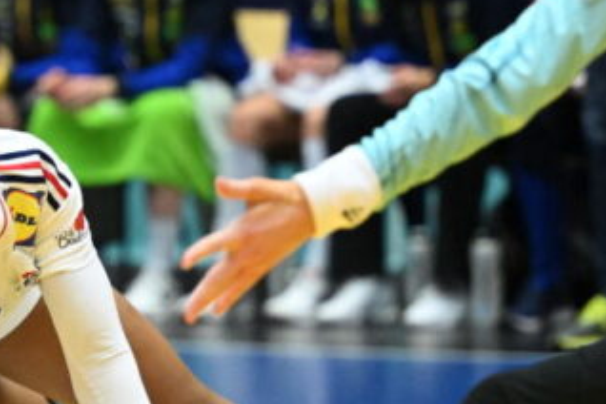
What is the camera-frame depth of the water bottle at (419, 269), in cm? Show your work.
Edges: (418, 225), (411, 302)
Real size across the line of sight ≈ 33.5 cm
Size in the image = sqrt((418 - 411)^2 + (302 - 225)^2) = 77 px
Focal length ≈ 3960 px
Depth = focal length * real size / size in the image = 3960 * 33.5 / 77 = 1722.9 cm
